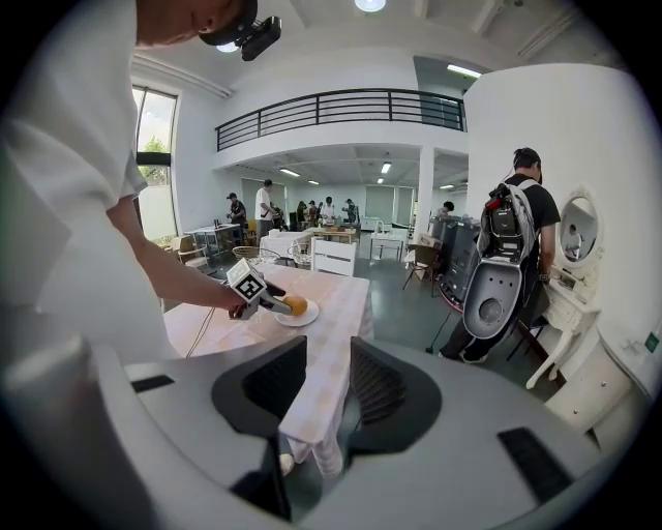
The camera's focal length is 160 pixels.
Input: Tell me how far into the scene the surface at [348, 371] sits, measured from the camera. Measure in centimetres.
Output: The camera is 33.1cm from the surface at [348, 371].
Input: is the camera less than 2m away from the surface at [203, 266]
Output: no
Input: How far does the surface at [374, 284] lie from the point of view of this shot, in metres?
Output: The depth is 2.425m.
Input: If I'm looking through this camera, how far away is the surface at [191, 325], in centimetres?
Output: The surface at [191, 325] sits about 42.0cm away.
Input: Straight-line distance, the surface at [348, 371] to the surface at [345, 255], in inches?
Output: 32.9in
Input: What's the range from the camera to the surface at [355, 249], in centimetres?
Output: 107.3cm from the camera.
